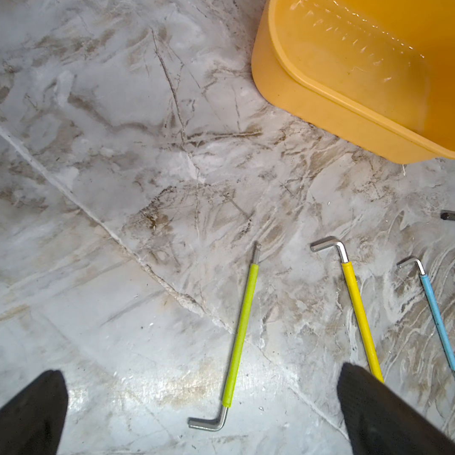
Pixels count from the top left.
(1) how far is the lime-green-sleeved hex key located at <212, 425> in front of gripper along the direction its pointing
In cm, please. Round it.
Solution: 9 cm from the fingertips.
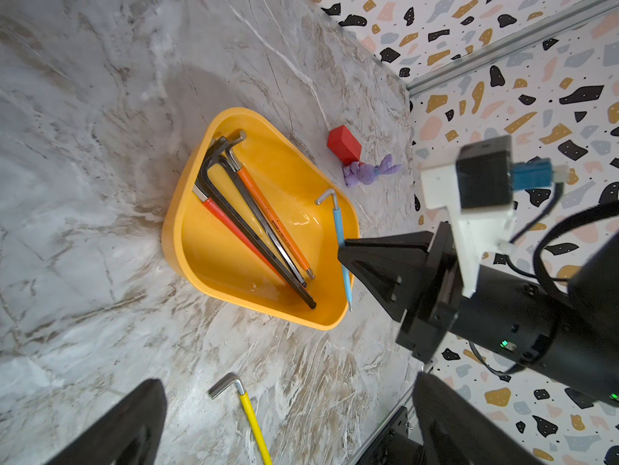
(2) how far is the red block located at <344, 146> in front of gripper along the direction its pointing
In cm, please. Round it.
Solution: 37 cm from the fingertips.
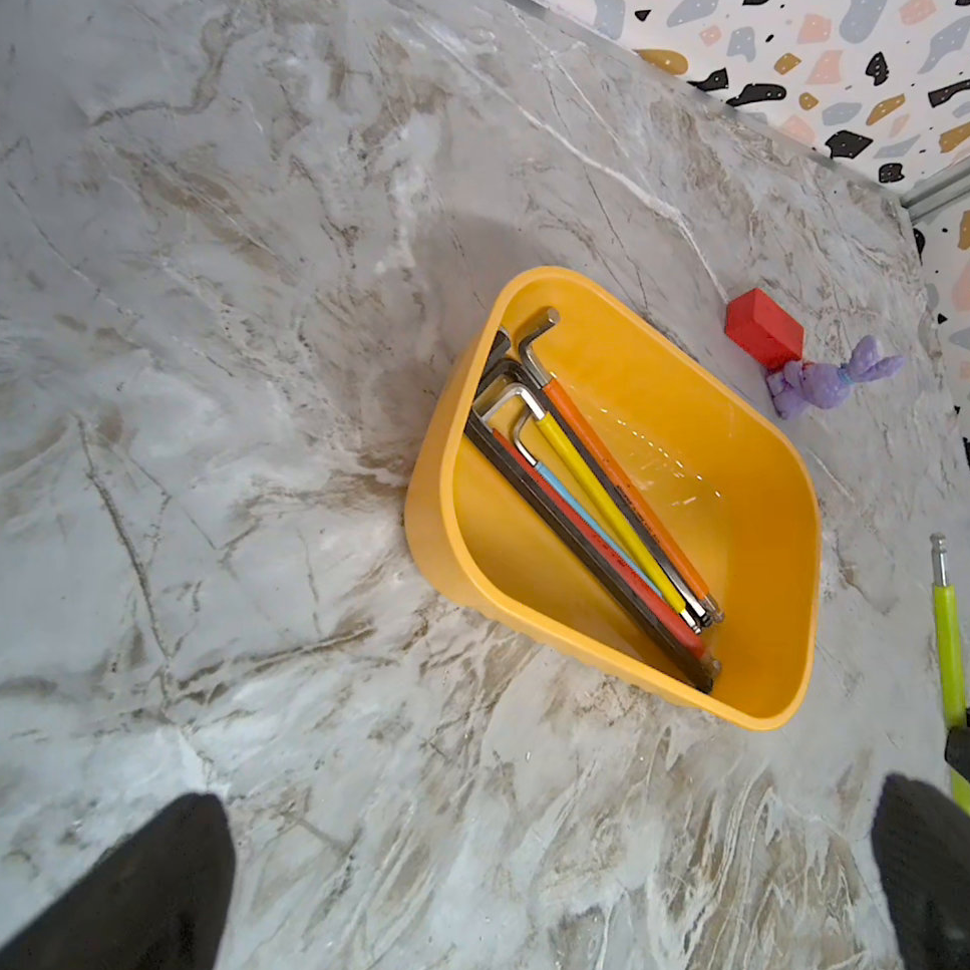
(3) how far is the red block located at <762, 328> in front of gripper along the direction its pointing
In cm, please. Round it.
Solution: 41 cm from the fingertips.
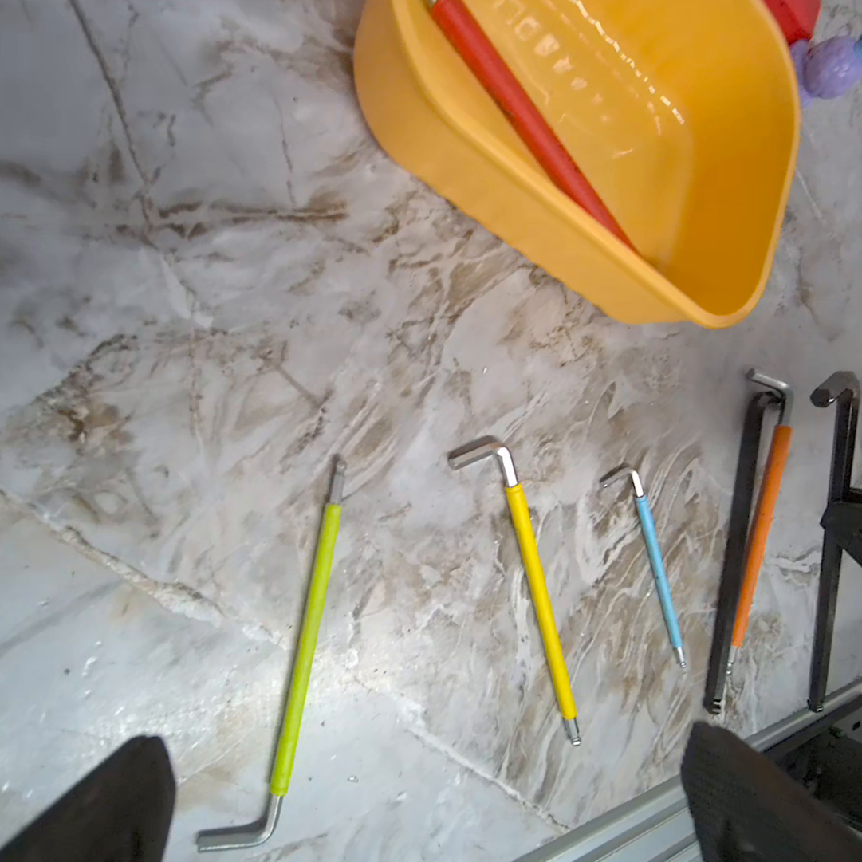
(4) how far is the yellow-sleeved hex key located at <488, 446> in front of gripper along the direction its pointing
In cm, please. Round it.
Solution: 19 cm from the fingertips.
